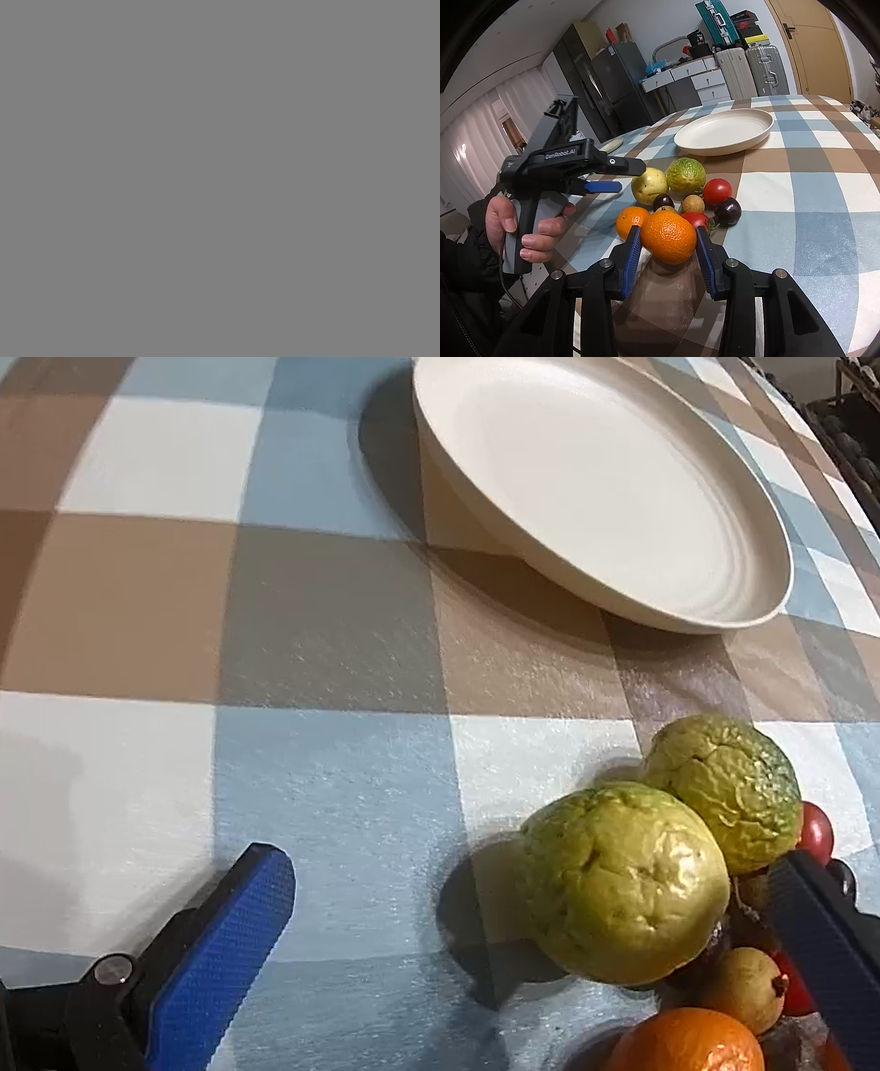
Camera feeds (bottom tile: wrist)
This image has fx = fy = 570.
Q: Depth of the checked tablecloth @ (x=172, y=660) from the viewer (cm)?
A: Approx. 14.2 cm
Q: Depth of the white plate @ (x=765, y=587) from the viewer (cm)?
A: Approx. 22.6 cm
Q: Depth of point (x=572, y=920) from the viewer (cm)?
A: Approx. 11.0 cm
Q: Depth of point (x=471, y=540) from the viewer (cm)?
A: Approx. 19.8 cm
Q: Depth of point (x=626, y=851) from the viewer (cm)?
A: Approx. 10.8 cm
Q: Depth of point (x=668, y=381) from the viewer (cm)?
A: Approx. 34.9 cm
